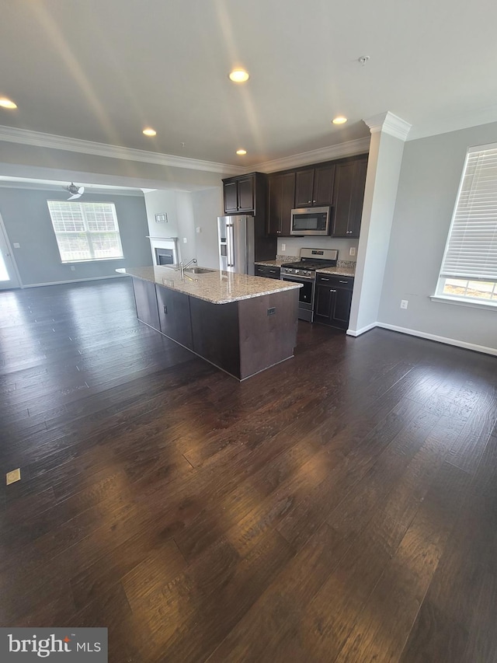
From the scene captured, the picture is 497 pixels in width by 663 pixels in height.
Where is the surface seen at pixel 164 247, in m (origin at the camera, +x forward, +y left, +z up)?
(7.75, 2.39, 2.38)

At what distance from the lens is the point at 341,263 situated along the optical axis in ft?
15.2

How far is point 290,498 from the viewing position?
1.61 metres

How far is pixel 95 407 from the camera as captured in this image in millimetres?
2447

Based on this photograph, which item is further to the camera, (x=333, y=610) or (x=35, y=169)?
(x=35, y=169)

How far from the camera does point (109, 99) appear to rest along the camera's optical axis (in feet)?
8.64

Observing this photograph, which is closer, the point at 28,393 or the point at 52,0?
the point at 52,0

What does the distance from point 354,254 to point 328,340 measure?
5.16ft

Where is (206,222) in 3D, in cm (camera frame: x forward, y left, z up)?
(622, 96, 247)

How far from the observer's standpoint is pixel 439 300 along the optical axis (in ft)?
11.9

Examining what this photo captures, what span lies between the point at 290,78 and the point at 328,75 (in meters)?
0.31

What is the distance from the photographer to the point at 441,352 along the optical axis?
346 centimetres

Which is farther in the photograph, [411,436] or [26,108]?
[26,108]

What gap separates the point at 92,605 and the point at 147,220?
8.87 meters

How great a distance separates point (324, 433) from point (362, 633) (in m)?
1.13

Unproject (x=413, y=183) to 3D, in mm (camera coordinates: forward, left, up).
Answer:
(3531, -2133, 1917)

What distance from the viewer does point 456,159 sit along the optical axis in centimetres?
319

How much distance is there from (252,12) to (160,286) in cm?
275

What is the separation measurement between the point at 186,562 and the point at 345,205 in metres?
4.40

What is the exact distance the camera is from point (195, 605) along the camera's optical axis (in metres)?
1.15

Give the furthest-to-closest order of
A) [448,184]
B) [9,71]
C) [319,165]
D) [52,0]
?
[319,165] → [448,184] → [9,71] → [52,0]

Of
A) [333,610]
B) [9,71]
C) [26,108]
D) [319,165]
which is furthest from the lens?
[319,165]

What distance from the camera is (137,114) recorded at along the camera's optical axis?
2984 mm
